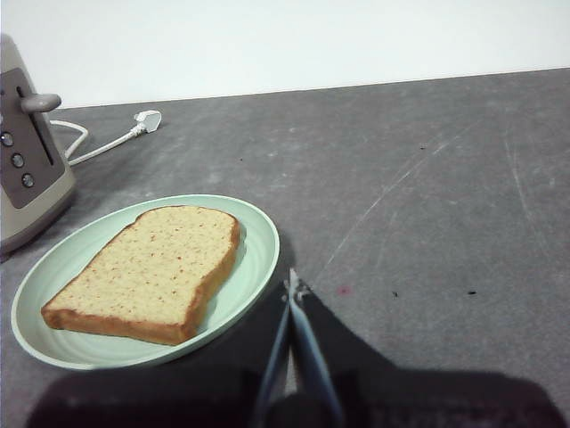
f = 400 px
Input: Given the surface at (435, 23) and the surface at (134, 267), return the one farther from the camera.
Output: The surface at (435, 23).
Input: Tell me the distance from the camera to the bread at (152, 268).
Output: 12.3 inches.
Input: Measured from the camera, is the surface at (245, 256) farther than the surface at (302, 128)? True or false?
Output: False.
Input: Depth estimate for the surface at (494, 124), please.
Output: 20.2 inches.
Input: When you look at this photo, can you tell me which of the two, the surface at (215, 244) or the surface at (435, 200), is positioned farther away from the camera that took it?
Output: The surface at (435, 200).
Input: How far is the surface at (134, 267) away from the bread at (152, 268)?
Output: 0.6 inches.
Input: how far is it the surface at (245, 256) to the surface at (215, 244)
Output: 1.1 inches.
